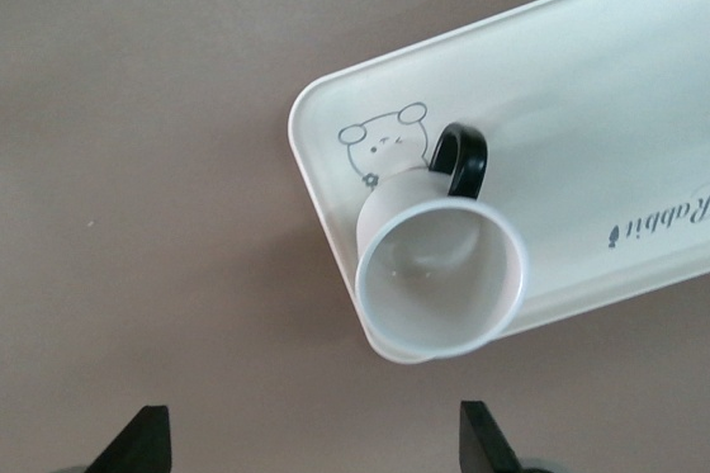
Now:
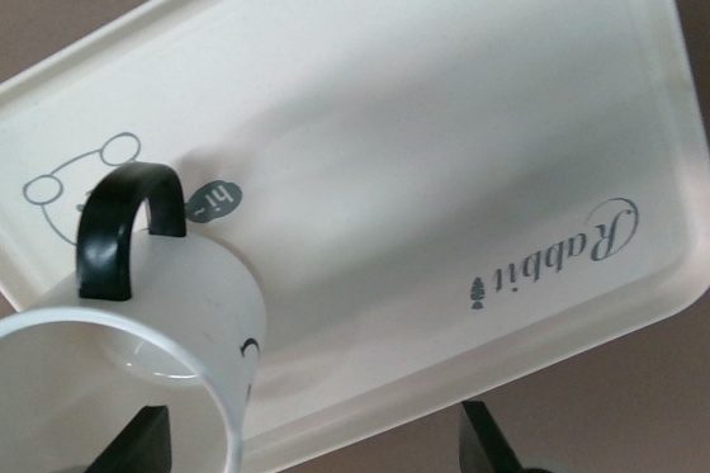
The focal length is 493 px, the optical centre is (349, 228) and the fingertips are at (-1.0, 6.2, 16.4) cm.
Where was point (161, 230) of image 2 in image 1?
[440, 168]
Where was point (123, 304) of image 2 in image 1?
[474, 199]
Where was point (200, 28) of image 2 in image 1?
[487, 43]
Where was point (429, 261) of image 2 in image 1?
[588, 211]
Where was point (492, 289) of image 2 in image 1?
[624, 235]
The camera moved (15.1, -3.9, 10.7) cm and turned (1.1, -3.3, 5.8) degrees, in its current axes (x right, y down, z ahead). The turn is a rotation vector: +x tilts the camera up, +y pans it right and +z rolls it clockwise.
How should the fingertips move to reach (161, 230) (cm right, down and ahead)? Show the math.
In image 1: (440, 168)
Lens distortion: small
With the camera's turn undone = (440, 168) rotated by (-1.1, 3.3, -5.8) degrees = (463, 166)
Parallax in x = 463 − 161 = 302 px
Pixels from centre = 463 − 349 = 114 px
Depth = (focal length × move right − pixels from centre × move ahead) / parallax = (493 × 15.1 − 114 × 10.7) / 302 = (7444.3 − 1219.8) / 302 = 6224.5 / 302 = 20.6 cm
Right of the camera = (x − centre x) × depth / focal length = (161 − 349) × 20.6 / 493 = -7.9 cm
Down from the camera = (y − centre y) × depth / focal length = (230 − 228) × 20.6 / 493 = 0.1 cm
Offset = (right, down, depth) − fingertips = (-7.9, 0.1, 20.6) − (-1.0, 6.2, 16.4) = (-6.9, -6.1, 4.2) cm
Between the fingers? no
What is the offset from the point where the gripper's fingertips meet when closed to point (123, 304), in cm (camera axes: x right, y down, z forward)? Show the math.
In image 1: (474, 199)
Lens distortion: small
With the camera's turn undone = (474, 199) rotated by (-1.1, 3.3, -5.8) degrees = (501, 194)
Parallax in x = 501 − 123 = 378 px
Pixels from centre = 501 − 349 = 152 px
Depth = (focal length × move right − pixels from centre × move ahead) / parallax = (493 × 15.1 − 152 × 10.7) / 378 = (7444.3 − 1626.4) / 378 = 5817.9 / 378 = 15.4 cm
Right of the camera = (x − centre x) × depth / focal length = (123 − 349) × 15.4 / 493 = -7.1 cm
Down from the camera = (y − centre y) × depth / focal length = (304 − 228) × 15.4 / 493 = 2.4 cm
Offset = (right, down, depth) − fingertips = (-7.1, 2.4, 15.4) − (-1.0, 6.2, 16.4) = (-6.1, -3.8, -1.0) cm
Between the fingers? no
